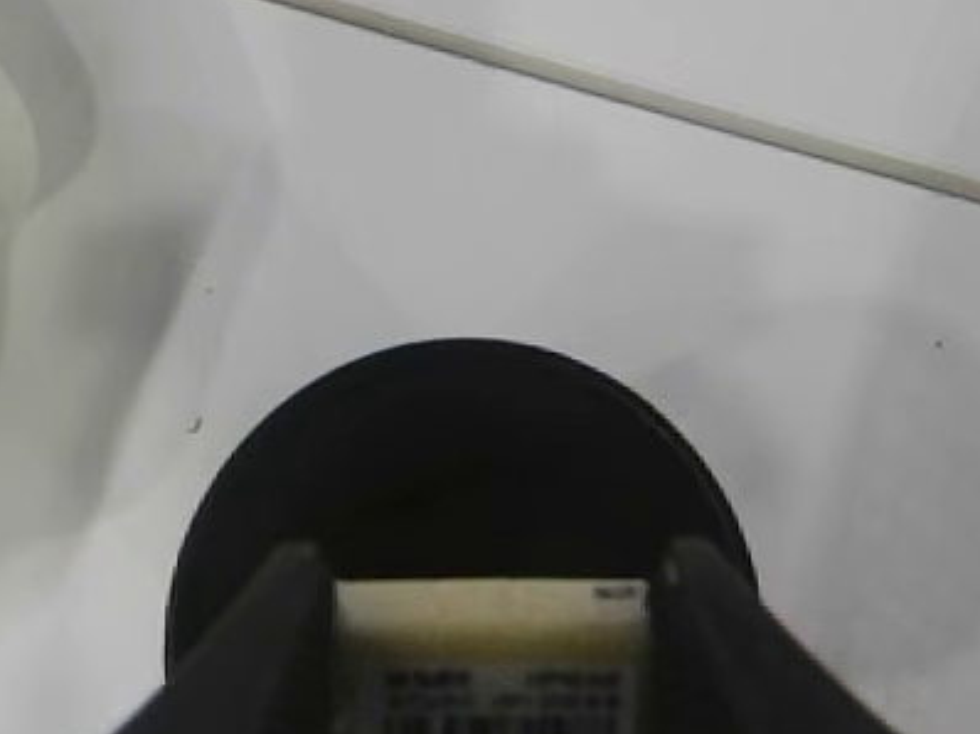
To touch the white eraser at (496, 708), the robot must shift its gripper 1 millimetre right, 4 millimetres down and 14 millimetres back.
